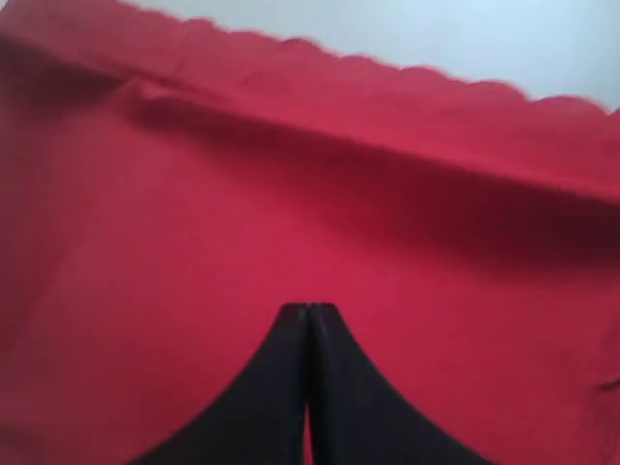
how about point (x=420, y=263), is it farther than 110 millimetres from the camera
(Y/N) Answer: Y
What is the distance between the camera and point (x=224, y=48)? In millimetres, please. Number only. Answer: 283
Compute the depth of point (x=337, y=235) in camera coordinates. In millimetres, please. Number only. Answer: 231
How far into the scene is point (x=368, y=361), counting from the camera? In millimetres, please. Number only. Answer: 89
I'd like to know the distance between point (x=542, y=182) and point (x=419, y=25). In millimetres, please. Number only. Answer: 116
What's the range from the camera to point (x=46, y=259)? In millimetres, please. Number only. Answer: 247
